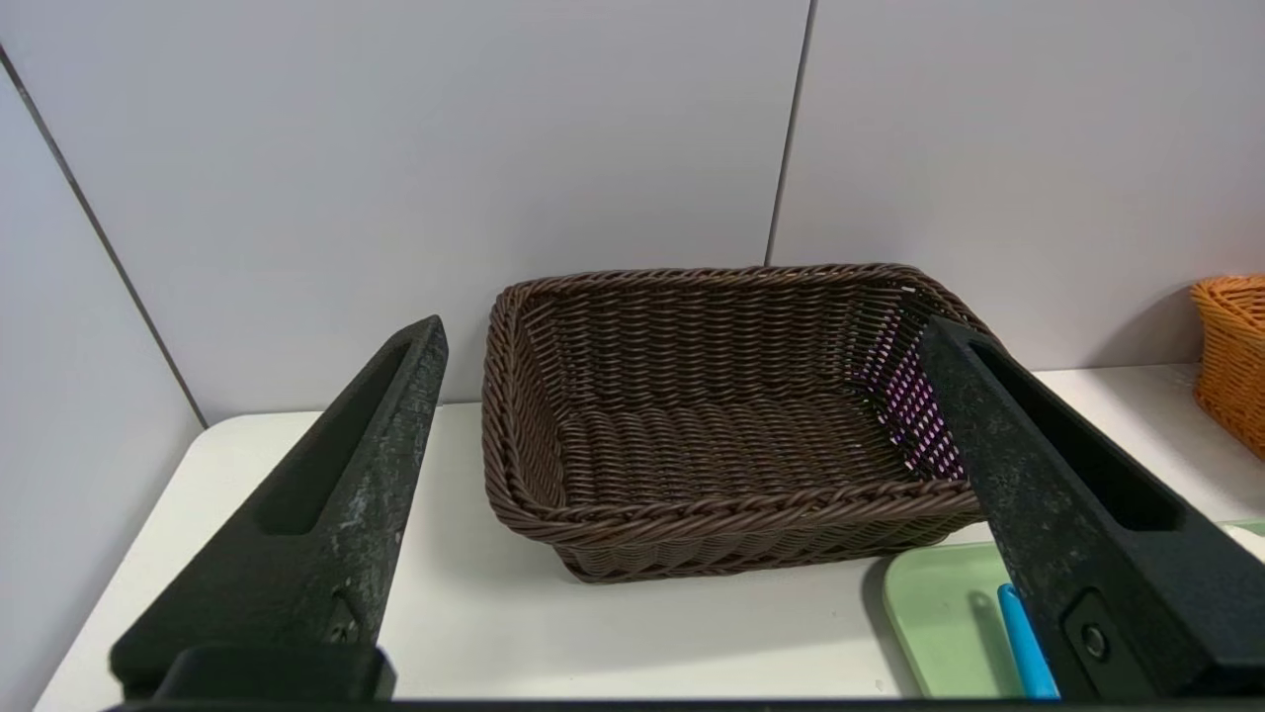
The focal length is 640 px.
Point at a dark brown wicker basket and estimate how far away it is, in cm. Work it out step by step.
Pixel: (717, 441)
Edges: (732, 270), (740, 570)
Size in the image = √((740 - 732)² + (570 - 270)²) = 300 px
Real size ≈ 18.9 cm
Depth = focal length · real size / size in the image = 640 · 18.9 / 300 = 40.3 cm
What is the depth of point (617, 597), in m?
0.357
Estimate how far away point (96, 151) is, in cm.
35.1
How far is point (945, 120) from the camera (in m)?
0.389
